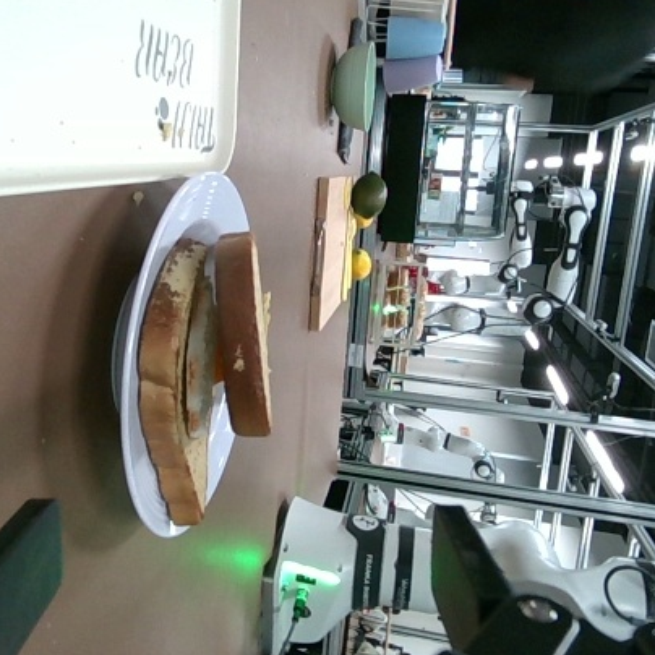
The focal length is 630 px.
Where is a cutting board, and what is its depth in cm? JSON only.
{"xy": [334, 226], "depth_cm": 104.1}
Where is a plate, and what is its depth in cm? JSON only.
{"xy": [205, 211], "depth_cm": 37.9}
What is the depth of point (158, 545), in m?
0.436
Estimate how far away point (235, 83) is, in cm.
46.3
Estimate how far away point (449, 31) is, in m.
1.220
